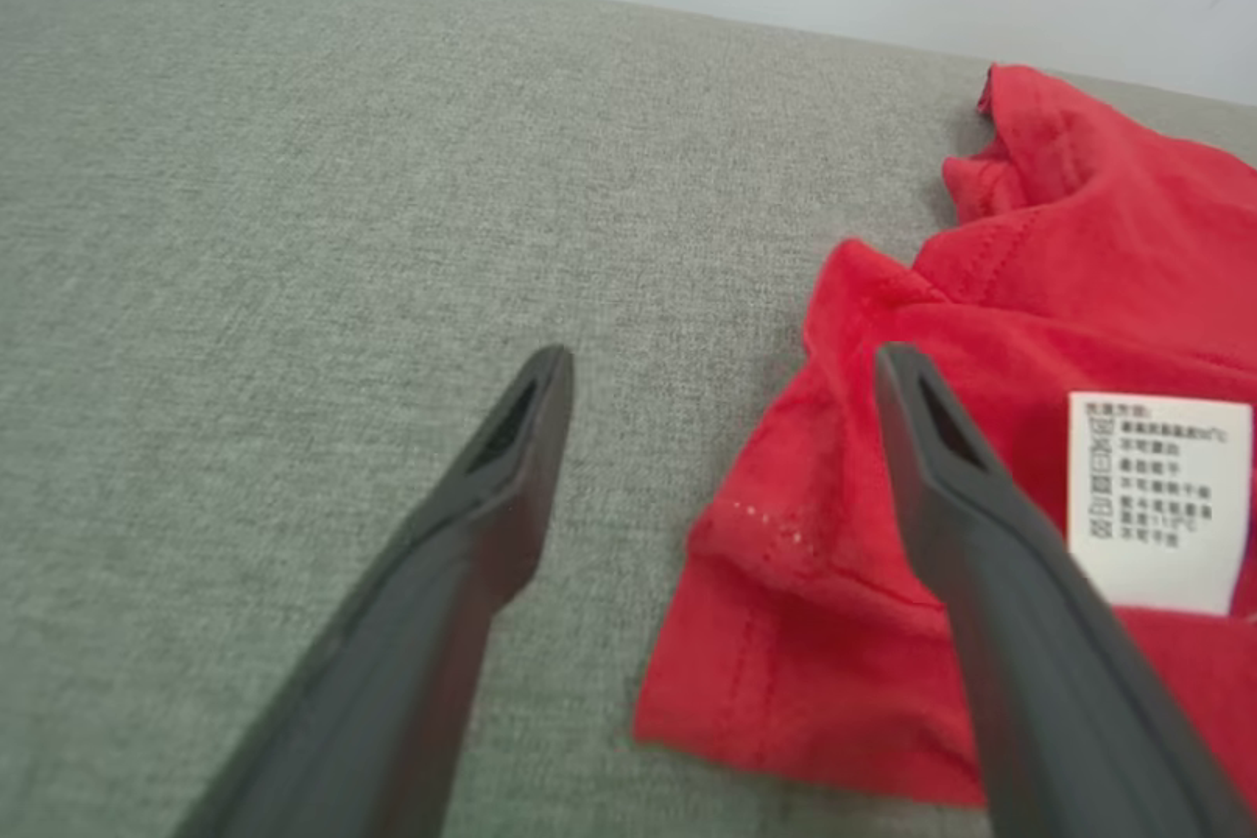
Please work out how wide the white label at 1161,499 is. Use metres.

The white label at 1161,499 has a width of 0.028 m.

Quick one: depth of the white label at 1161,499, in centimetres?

Relative to the camera, the white label at 1161,499 sits at a depth of 11.1 cm.

